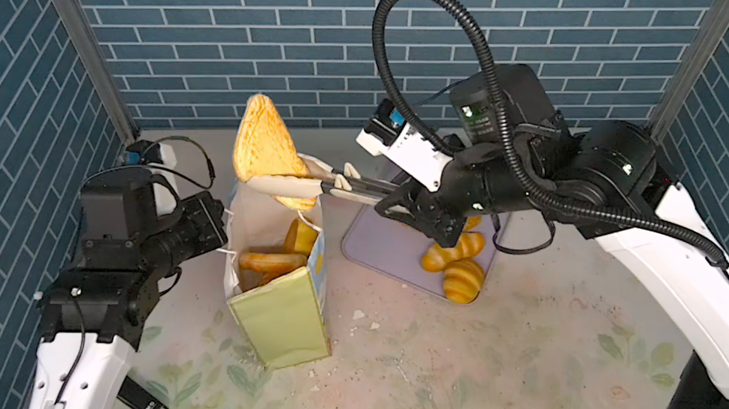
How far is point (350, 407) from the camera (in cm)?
85.9
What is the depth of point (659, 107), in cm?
122.3
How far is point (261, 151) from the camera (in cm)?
64.0
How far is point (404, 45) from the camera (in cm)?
112.3
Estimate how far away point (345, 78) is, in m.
1.190
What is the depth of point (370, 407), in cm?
85.9
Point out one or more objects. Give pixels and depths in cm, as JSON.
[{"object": "striped round roll", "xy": [463, 279], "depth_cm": 95.1}, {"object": "black clip on mat", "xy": [132, 394], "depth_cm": 84.1}]
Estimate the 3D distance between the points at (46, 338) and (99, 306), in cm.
4.6
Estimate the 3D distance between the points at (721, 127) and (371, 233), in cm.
70.2
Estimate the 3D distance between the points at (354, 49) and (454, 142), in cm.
61.5
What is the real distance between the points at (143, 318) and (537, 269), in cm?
72.8
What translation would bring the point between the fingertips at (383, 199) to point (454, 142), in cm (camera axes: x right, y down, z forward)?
7.1, -6.0, -5.8
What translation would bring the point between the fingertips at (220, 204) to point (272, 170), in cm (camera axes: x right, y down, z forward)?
8.6, -4.4, -9.2
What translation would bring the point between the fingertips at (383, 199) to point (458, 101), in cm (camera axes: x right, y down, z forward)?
5.7, -8.6, -17.1
